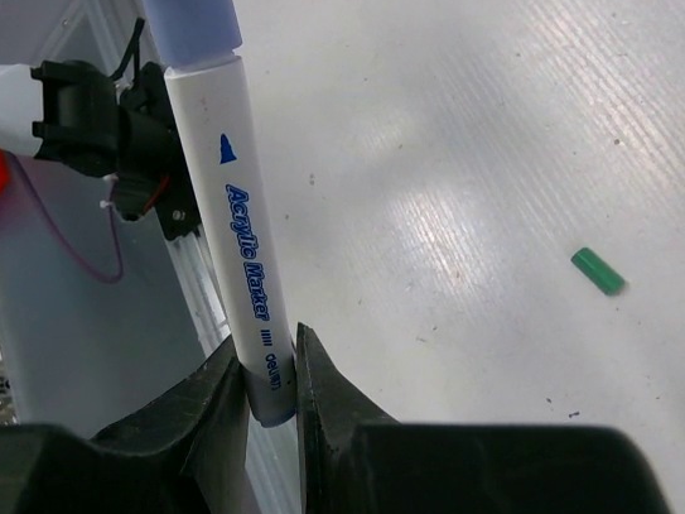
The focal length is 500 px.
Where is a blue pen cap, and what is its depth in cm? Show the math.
Location: (189, 11)
Opposite edges: (149, 23), (231, 2)
Span in the image = √((231 − 149)² + (23 − 2)²) = 85 px
True span ≈ 1.3 cm
Depth = focal length × true span ÷ span in the image = 500 × 1.3 ÷ 85 = 7.6 cm
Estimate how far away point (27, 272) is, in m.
0.723
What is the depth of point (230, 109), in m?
0.084
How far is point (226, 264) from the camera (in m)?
0.100
